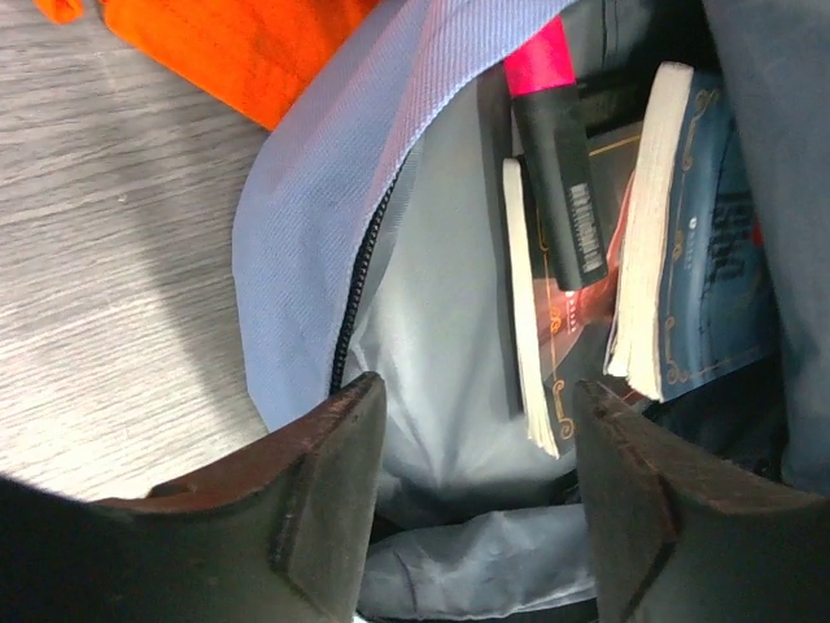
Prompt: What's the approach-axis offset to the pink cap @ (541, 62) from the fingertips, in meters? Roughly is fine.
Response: 0.11

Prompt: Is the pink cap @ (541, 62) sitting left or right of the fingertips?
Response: right

